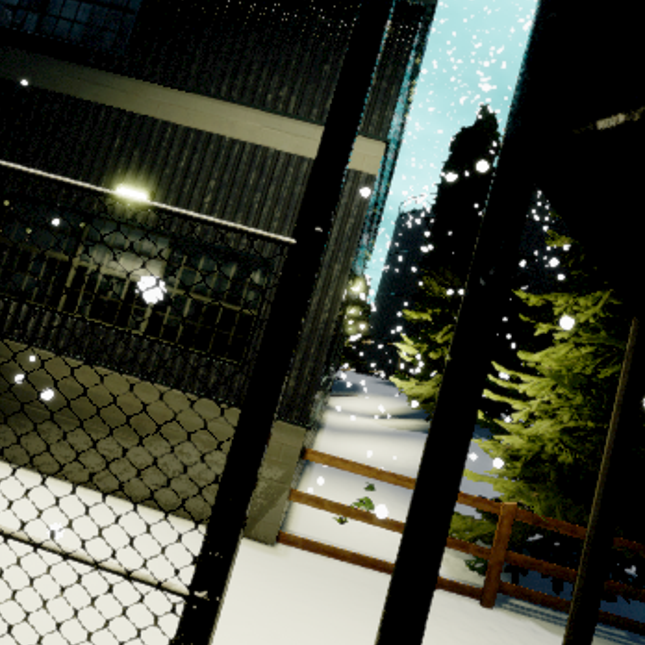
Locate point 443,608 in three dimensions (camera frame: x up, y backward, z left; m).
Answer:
(-3.39, -7.51, -1.45)

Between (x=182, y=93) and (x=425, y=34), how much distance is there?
157 inches

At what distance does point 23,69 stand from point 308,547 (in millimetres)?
7748

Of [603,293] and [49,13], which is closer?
[49,13]

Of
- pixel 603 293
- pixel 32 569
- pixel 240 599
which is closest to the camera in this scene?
pixel 32 569

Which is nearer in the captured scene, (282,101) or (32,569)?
(32,569)

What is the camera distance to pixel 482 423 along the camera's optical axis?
9446 mm

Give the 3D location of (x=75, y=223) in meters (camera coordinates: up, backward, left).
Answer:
(1.43, -8.24, 3.49)

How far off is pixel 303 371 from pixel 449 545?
295 centimetres

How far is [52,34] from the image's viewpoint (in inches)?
330

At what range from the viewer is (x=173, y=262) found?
8.15m

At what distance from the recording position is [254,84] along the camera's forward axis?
8068 millimetres

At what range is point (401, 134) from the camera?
734 inches

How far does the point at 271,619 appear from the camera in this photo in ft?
19.5

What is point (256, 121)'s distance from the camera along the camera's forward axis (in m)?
8.04

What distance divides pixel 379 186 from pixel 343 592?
246 inches

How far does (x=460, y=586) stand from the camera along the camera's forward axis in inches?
316

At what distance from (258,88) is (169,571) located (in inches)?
241

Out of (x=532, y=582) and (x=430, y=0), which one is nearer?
(x=430, y=0)

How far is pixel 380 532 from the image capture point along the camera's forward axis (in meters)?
9.95

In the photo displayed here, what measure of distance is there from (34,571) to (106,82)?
6252 millimetres

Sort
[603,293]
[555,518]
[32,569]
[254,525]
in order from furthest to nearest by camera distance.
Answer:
[603,293] → [555,518] → [254,525] → [32,569]

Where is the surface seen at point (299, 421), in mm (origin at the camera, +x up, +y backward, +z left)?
(-1243, -7849, 304)
